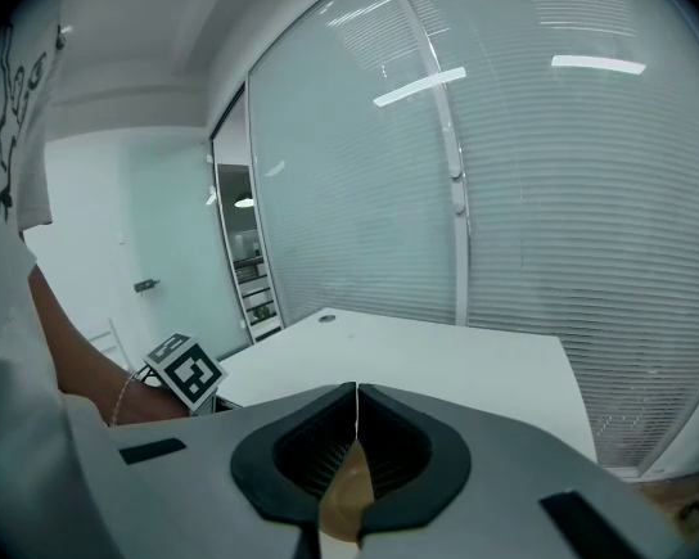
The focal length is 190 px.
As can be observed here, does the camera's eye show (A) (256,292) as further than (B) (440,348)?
Yes

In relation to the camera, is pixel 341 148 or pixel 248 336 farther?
pixel 248 336

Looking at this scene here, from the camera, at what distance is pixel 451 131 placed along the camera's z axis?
1.492ft

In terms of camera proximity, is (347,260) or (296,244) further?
(296,244)

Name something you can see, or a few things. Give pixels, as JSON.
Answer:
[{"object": "bowl", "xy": [343, 499]}]

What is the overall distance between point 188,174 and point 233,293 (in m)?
1.286

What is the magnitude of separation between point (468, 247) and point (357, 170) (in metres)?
0.486

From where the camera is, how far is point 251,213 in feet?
7.077

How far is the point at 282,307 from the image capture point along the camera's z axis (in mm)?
1302

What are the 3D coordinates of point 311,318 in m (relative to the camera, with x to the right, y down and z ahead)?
(-0.147, 0.149, 0.733)

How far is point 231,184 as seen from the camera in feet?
6.430

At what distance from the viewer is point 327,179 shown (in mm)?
782

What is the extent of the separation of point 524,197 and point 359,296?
2.251ft

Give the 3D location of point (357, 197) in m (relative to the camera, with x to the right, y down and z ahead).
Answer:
(0.031, -0.319, 0.718)

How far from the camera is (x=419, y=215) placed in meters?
0.596

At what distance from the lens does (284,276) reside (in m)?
1.173

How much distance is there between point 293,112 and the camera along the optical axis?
31.15 inches

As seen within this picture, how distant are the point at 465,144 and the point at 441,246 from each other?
0.320m
